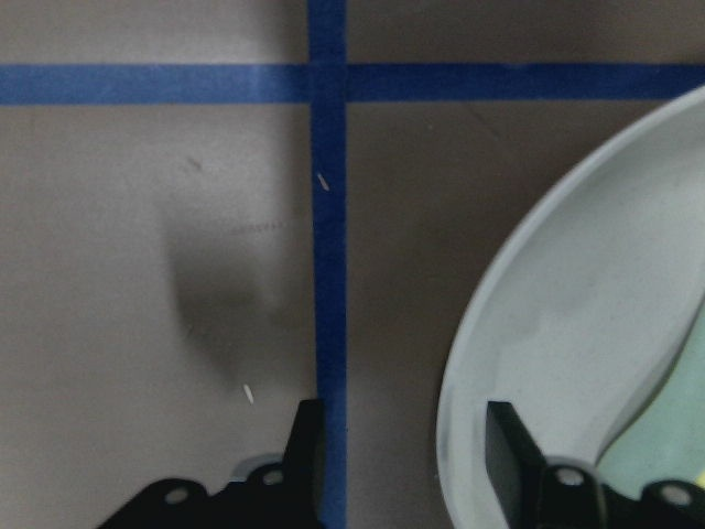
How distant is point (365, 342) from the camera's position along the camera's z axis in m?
0.183

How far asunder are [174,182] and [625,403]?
18.8cm

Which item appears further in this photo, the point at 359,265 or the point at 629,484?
the point at 629,484

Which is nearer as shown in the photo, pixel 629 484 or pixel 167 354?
pixel 167 354

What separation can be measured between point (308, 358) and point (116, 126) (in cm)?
9.6

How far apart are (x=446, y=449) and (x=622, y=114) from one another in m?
0.137

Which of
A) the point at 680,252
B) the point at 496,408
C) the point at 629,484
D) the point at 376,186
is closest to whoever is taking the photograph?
the point at 496,408

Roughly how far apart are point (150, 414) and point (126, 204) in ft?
0.252

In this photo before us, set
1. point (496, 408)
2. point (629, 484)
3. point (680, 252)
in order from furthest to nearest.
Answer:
point (629, 484), point (680, 252), point (496, 408)

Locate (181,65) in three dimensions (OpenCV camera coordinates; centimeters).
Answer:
(-5.1, -5.6, 14.4)

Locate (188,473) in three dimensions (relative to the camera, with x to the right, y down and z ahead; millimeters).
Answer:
(-65, 79, 194)

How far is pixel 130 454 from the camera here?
0.617 feet

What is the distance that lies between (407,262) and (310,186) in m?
0.041

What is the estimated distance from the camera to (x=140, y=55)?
142mm

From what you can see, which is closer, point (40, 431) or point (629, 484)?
point (40, 431)

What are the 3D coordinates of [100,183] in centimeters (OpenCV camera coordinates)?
(-7.8, -2.4, 15.3)

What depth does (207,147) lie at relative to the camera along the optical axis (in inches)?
6.02

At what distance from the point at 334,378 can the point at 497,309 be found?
6.4cm

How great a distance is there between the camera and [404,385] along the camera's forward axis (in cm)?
19.1

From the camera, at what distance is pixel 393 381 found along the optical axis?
0.190 m

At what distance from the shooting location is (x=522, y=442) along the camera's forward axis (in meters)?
0.120

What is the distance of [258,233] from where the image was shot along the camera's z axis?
0.164 m

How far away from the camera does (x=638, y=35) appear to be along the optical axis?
15.5 centimetres
